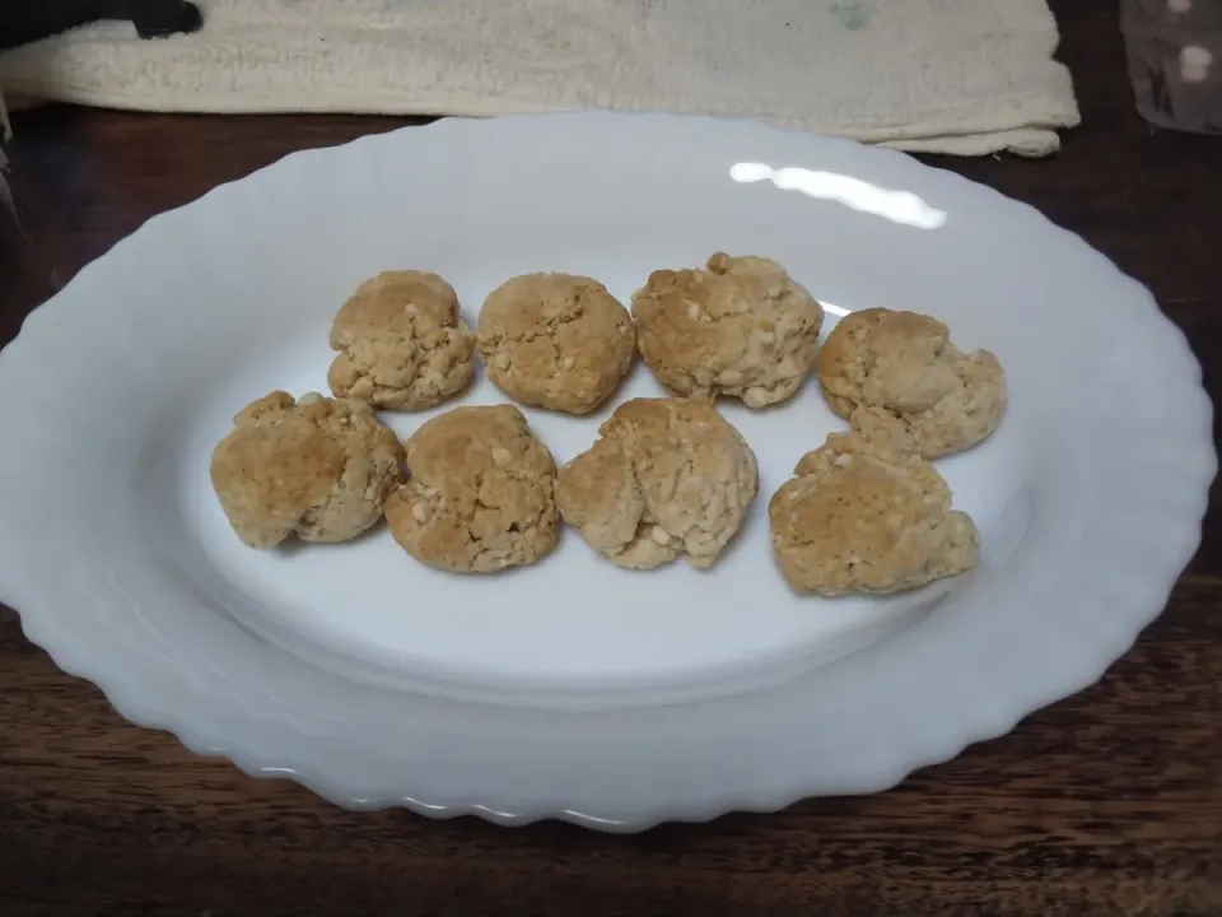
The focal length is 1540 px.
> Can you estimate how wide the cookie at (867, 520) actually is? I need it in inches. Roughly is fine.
~2 inches.
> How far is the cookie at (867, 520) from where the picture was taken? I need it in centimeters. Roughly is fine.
~39 centimeters.
